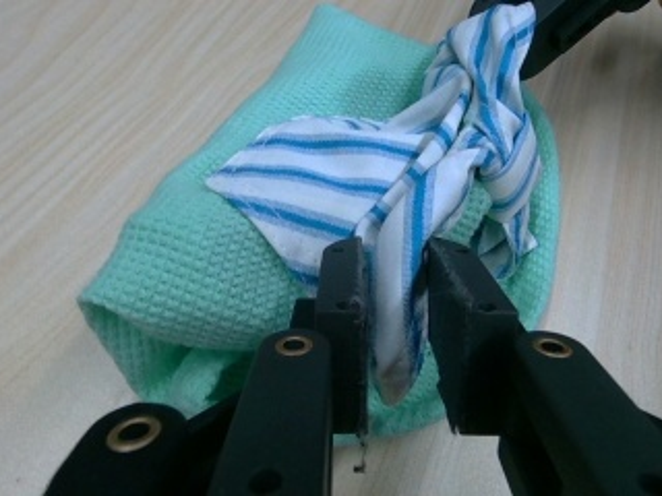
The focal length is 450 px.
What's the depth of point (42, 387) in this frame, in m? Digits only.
0.127
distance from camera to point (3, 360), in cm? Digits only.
13.0
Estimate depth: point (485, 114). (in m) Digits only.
0.101
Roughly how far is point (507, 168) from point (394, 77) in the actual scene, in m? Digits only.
0.080
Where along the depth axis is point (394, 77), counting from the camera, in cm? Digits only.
16.4
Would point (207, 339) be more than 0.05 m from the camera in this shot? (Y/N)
Y
